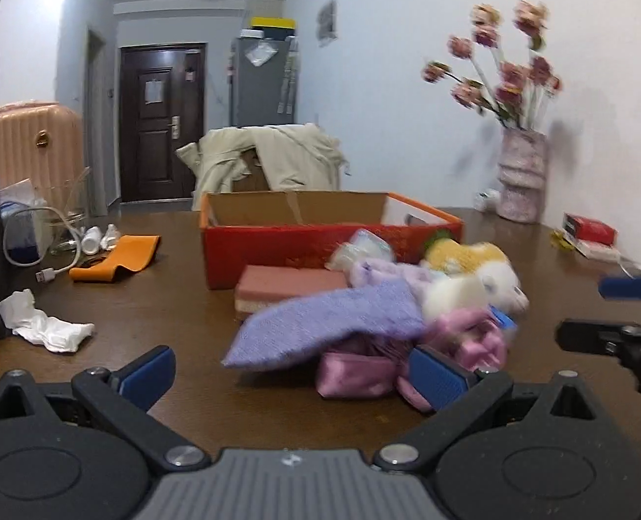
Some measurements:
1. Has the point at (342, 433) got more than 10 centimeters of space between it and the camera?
Yes
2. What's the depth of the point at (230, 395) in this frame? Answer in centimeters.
About 23 centimeters
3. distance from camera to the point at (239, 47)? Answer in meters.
About 2.67 meters
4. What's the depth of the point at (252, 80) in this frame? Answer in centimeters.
About 281 centimeters
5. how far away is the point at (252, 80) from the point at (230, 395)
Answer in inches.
About 121 inches
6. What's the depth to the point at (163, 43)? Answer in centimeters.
About 373 centimeters
